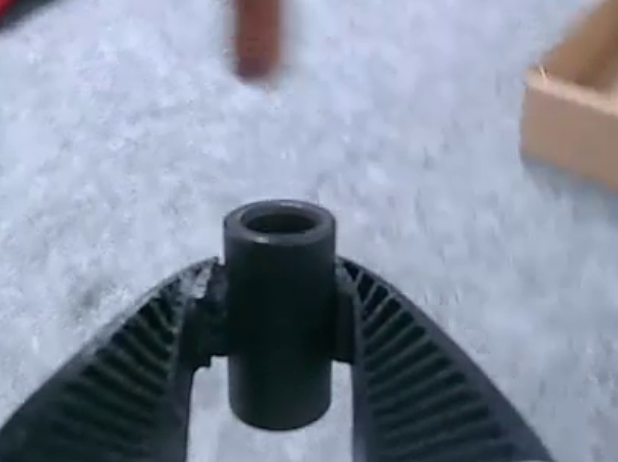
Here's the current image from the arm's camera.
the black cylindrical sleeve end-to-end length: 39 millimeters
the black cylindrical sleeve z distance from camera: 112 millimeters
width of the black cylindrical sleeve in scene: 19 millimeters
